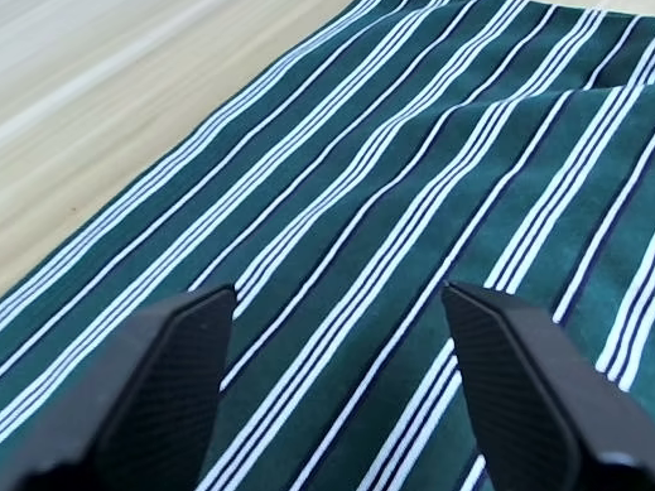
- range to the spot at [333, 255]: 14.2 centimeters.
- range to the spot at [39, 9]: 27.8 centimeters.
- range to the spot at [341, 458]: 10.3 centimeters.
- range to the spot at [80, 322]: 13.6 centimeters.
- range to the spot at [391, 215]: 14.9 centimeters.
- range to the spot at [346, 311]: 12.9 centimeters.
